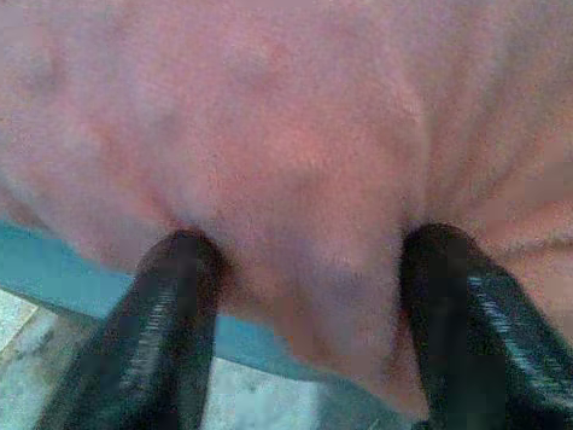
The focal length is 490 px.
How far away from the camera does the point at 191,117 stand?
0.276 ft

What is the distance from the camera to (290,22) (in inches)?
3.12

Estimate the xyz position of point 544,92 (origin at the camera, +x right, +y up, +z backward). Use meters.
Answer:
(0.046, 0.022, -0.088)

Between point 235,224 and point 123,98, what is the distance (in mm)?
32

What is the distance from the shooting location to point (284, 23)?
0.079 metres

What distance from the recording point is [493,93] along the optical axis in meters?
0.085

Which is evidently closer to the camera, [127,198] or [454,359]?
[454,359]

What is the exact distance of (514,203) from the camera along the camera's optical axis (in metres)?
0.097

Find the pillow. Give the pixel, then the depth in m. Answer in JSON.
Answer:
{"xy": [274, 76], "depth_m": 0.080}

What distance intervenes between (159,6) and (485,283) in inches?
2.74

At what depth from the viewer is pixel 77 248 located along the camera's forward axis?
0.373 ft

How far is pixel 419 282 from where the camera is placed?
87 mm

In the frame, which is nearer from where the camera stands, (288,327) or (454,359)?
(454,359)

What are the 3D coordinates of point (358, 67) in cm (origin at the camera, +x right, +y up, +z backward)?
(1.2, 2.3, -7.8)

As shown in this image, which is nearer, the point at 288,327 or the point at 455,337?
the point at 455,337

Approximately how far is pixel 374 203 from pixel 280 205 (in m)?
0.016

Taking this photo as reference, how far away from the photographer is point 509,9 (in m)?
0.079

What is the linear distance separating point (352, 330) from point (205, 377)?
0.028 m
